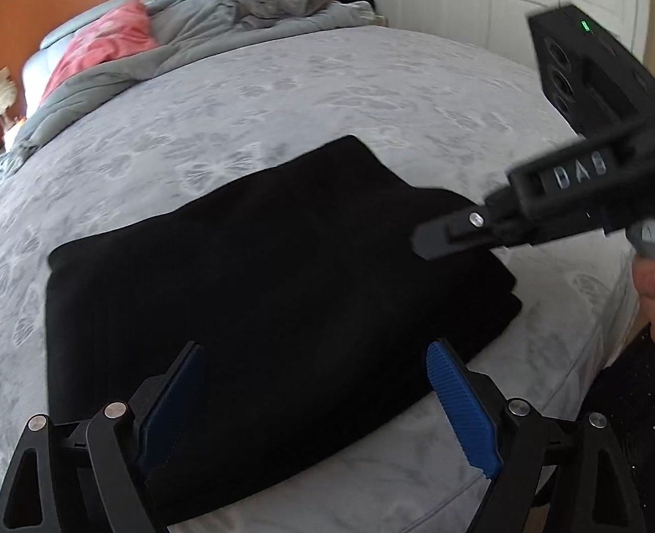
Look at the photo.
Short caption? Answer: Black folded cloth on a bed
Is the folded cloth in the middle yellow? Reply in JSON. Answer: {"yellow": false, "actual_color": "black"}
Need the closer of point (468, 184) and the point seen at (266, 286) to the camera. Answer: point seen at (266, 286)
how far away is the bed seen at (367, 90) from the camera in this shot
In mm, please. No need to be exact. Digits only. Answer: 471
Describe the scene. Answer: A folded black cloth lies on a bed with a pale grey, floral-patterned cover. Gripper jaws with blue pads frame the bottom of the view, and another black device reaches in from the right. Rumpled grey bedding and a pinkish-red fabric are at the far end.
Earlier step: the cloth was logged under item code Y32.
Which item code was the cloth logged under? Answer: Y32
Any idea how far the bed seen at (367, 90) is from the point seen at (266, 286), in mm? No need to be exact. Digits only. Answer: 436
